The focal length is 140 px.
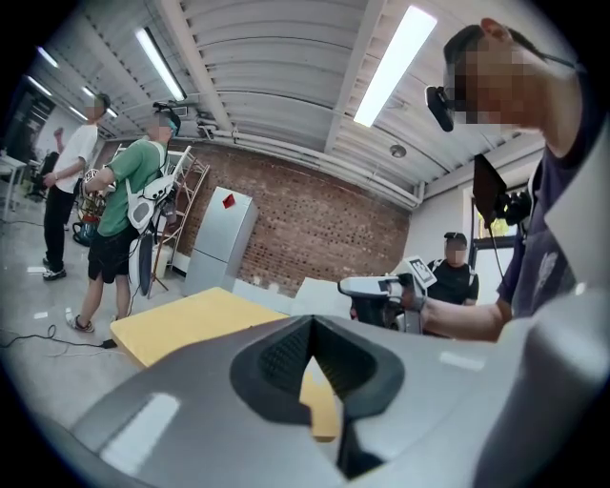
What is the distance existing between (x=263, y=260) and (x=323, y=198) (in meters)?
1.37

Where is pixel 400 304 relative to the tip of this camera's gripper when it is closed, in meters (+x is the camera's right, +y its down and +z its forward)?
(0.150, 0.049, 0.100)

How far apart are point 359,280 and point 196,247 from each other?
1.94 m

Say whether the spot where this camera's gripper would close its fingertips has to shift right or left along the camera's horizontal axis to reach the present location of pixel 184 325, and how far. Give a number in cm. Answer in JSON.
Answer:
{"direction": "left", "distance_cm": 39.2}

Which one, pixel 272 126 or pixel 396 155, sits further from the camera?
pixel 272 126

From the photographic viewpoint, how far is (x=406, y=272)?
235mm

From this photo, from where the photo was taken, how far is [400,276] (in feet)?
0.75

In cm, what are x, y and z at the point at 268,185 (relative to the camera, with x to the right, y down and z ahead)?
(-64.2, -96.9, 221.9)

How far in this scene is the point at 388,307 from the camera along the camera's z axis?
21.8 centimetres

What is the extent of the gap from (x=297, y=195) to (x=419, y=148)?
75.33 inches

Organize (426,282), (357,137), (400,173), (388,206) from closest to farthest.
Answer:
(426,282)
(357,137)
(400,173)
(388,206)

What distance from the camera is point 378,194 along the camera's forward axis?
2.35 m

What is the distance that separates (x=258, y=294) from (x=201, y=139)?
10.017 ft

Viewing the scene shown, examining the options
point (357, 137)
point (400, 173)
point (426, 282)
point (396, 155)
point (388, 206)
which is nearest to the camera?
point (426, 282)

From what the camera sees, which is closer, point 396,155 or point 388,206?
point 396,155

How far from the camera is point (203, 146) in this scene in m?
2.16

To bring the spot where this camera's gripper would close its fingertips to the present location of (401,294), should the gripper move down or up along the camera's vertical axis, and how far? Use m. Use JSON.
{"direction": "down", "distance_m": 0.031}

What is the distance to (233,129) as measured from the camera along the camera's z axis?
6.737ft

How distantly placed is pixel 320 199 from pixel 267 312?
1966 millimetres

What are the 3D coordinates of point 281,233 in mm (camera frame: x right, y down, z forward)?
(-400, -161, 2196)

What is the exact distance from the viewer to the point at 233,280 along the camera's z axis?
6.409 feet

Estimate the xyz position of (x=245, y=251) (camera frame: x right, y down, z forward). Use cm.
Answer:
(-96.1, 10.5, 212.7)

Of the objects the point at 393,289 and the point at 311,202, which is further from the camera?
the point at 311,202

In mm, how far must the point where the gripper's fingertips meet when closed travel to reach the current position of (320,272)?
2150

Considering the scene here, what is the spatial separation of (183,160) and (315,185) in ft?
6.81

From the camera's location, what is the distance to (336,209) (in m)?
2.29

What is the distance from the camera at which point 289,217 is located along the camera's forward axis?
7.282ft
